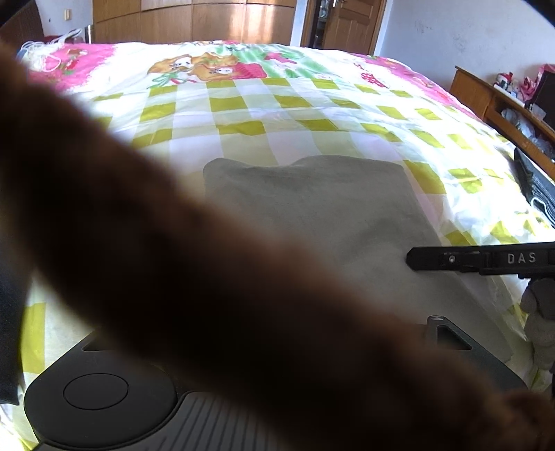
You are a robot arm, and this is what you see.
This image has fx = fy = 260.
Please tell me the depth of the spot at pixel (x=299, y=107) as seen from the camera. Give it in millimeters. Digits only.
369

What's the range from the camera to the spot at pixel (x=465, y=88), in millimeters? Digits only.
1099

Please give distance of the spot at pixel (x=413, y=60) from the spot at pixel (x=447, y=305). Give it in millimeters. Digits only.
2850

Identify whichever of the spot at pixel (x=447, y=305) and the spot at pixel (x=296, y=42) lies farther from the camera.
spot at pixel (x=296, y=42)

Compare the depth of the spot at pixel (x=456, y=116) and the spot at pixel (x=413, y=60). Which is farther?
spot at pixel (x=413, y=60)

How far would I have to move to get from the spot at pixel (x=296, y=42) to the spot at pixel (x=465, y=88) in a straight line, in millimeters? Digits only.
1635

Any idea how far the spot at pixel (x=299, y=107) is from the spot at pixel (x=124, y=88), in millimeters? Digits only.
375

